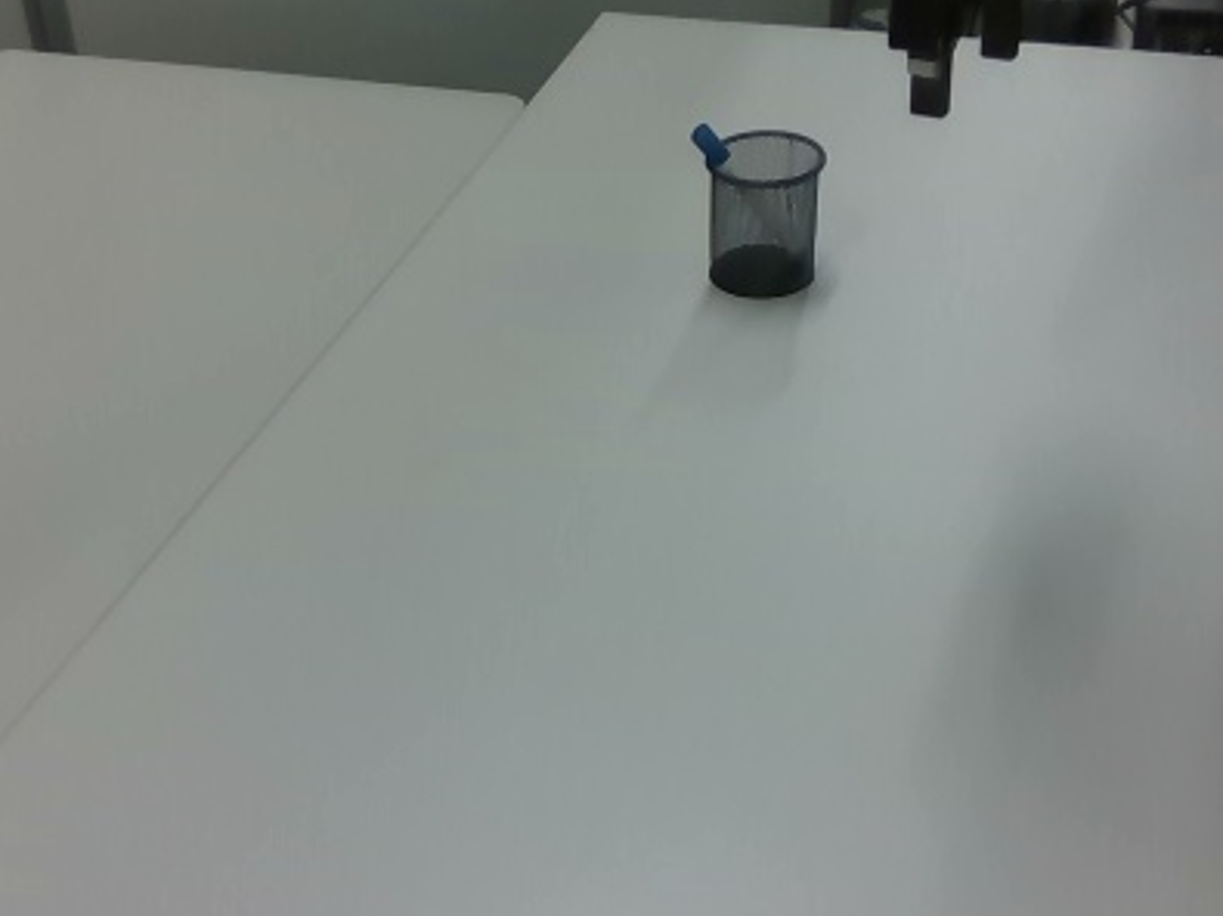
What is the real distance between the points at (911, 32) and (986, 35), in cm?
11.0
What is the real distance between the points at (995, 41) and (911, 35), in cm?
12.1
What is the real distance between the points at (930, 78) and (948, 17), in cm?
3.4
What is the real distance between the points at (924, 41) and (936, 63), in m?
0.03
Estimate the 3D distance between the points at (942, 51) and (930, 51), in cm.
1.9
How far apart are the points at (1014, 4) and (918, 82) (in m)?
0.10
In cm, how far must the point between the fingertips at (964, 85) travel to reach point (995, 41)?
4.5
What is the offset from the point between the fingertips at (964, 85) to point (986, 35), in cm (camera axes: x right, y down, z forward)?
1.9, -3.5, 2.4
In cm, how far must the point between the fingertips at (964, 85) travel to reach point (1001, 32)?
4.7
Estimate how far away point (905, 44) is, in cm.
101.9
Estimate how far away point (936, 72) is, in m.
1.04
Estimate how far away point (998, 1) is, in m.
1.10
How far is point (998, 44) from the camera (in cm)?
111.4
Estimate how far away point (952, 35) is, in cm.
102.8
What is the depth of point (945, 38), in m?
1.02
